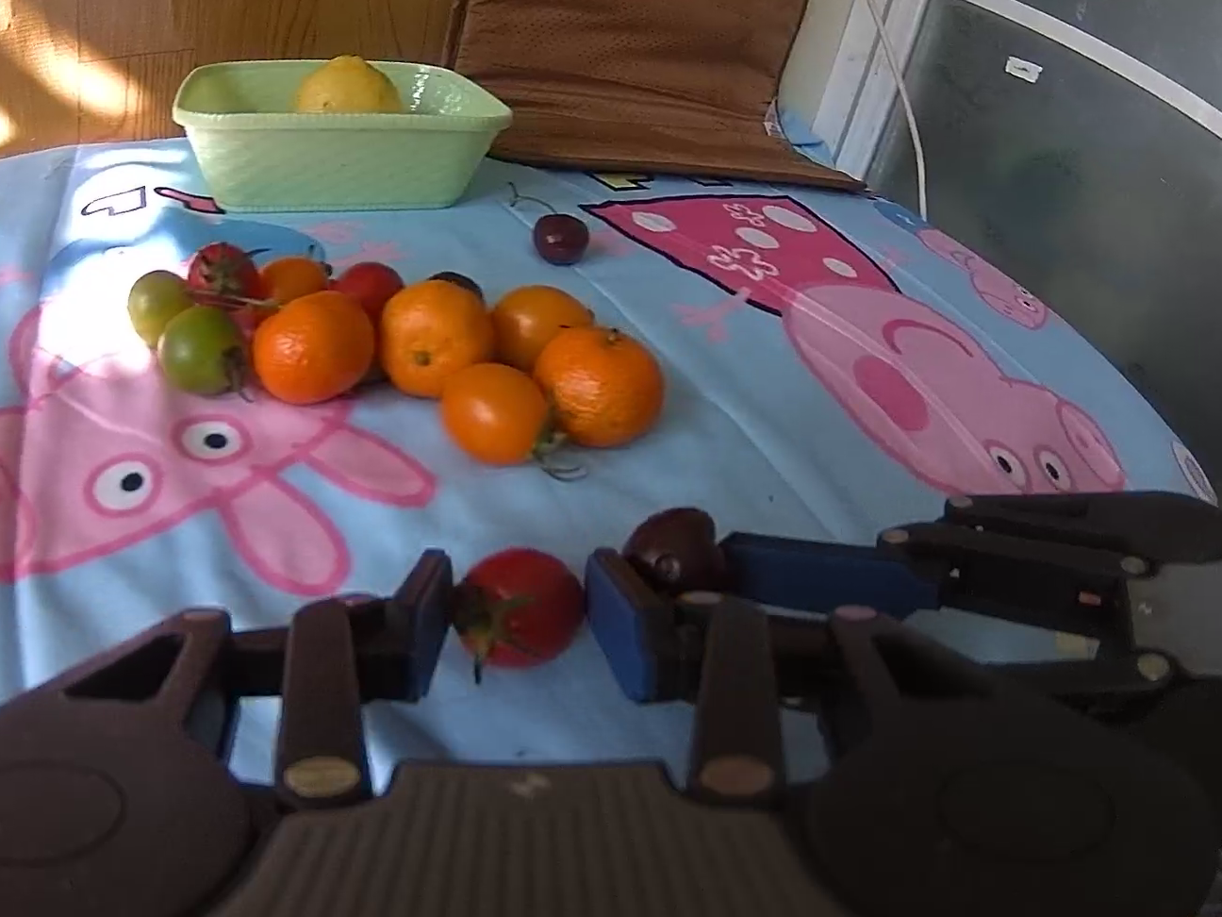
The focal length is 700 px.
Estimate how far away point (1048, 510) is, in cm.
14.2
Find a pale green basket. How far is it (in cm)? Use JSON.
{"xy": [263, 157], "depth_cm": 29.3}
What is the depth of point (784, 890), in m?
0.043
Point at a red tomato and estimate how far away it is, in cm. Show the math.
Location: (520, 608)
Opposite edges: (497, 554), (540, 663)
Apparent size = sqrt((540 - 497)^2 + (663 - 554)^2) = 117 px
Actual size ≈ 2.6 cm
Depth = focal length * actual size / apparent size = 700 * 2.6 / 117 = 15.6 cm
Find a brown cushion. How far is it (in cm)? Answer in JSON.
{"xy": [635, 21], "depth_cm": 53.4}
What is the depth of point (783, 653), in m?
0.094
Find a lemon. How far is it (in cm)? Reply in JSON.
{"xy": [347, 84], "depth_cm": 35.7}
